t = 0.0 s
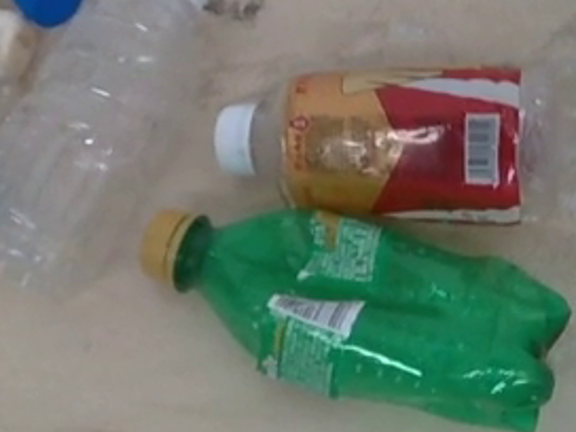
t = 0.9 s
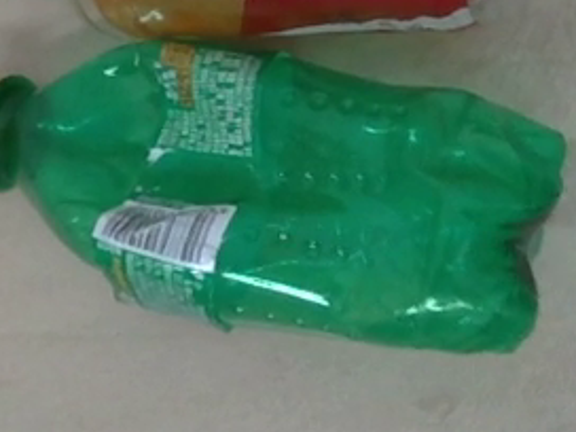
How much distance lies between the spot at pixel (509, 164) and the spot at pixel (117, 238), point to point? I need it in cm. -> about 9 cm
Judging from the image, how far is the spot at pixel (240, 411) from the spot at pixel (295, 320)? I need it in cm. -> about 6 cm
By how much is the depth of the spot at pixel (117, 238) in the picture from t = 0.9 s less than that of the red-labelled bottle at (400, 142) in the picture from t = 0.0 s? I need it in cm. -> 12 cm
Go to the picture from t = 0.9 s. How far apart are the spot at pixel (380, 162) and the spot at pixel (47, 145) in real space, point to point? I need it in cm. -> about 8 cm
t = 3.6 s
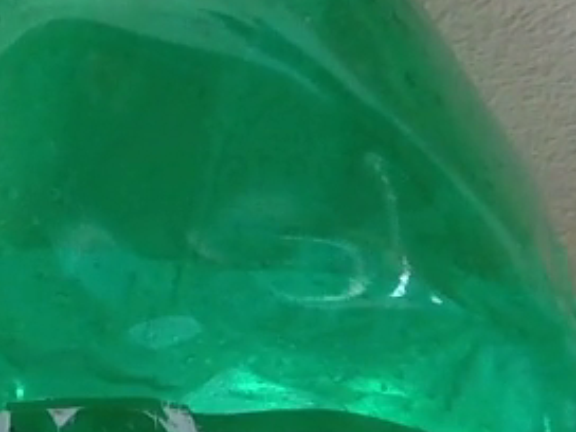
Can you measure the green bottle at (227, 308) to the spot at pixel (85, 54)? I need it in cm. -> about 2 cm
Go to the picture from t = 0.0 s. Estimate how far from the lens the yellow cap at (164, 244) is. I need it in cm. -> about 33 cm
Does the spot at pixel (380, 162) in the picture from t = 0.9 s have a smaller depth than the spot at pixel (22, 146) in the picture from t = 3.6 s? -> no
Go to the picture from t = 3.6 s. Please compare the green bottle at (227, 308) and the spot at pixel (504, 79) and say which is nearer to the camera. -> the green bottle at (227, 308)
